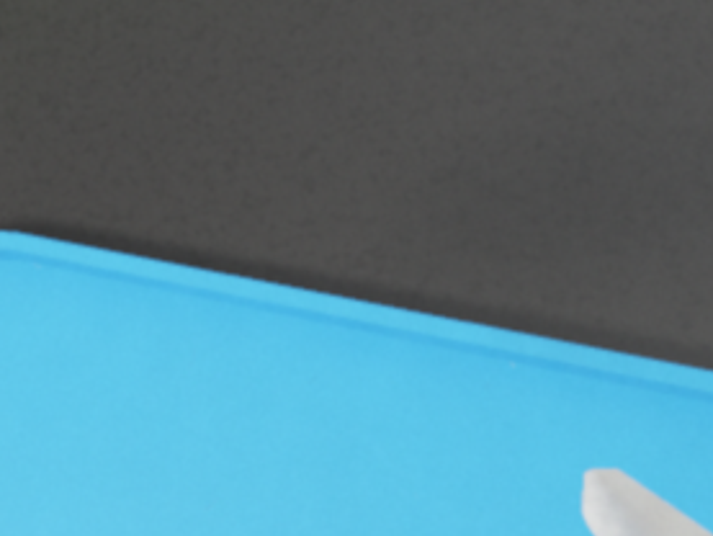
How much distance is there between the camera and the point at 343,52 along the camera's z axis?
0.314m

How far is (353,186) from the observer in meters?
0.297

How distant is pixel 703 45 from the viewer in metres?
0.311

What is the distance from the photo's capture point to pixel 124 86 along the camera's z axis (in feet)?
1.025

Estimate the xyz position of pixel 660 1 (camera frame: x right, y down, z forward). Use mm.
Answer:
(91, -82, 317)

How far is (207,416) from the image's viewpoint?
270mm

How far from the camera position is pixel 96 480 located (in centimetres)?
26.4

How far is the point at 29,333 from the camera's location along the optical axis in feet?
0.917

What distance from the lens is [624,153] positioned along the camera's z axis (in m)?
0.299

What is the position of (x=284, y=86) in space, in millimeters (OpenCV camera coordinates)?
(-23, -57, 311)

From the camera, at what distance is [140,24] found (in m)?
0.321
